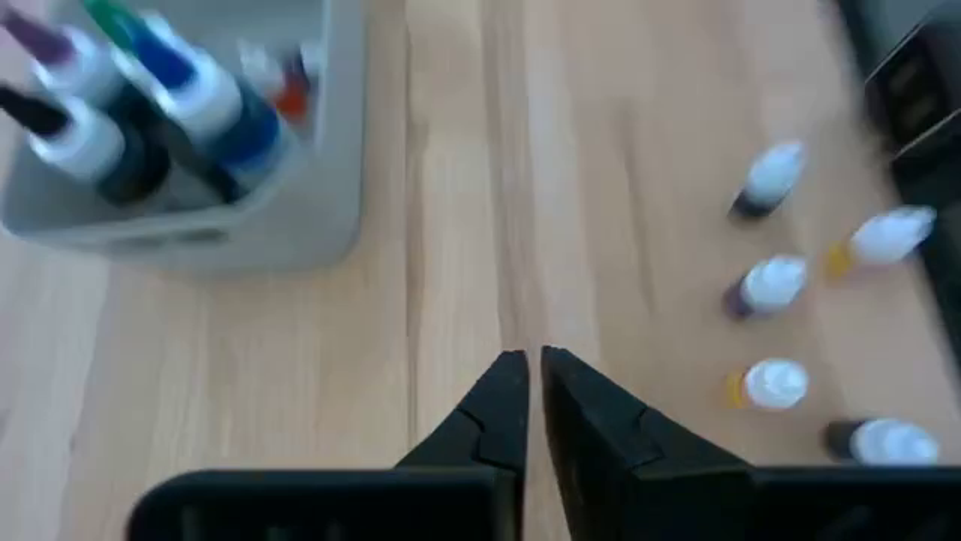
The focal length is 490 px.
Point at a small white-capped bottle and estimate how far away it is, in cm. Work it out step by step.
Location: (775, 173)
Endpoints: (750, 167), (789, 193)
Span in the image = sqrt((789 - 750)^2 + (193 - 167)^2) = 47 px
Real span: about 1.9 cm
Depth = focal length * real span / span in the image = 490 * 1.9 / 47 = 19.8 cm
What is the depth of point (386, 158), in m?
0.269
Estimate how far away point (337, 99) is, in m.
0.239
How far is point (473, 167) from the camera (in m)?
0.257
